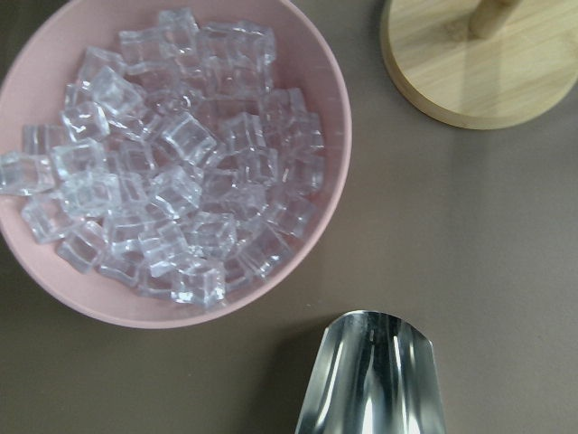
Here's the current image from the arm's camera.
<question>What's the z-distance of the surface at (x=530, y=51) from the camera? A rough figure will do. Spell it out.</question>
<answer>thirty-two centimetres</answer>
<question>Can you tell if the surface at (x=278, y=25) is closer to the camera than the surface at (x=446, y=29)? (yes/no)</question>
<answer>yes</answer>
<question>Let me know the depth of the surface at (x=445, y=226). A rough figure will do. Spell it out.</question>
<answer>thirty-one centimetres</answer>
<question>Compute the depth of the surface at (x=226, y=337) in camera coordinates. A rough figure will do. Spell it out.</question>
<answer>thirty-two centimetres</answer>
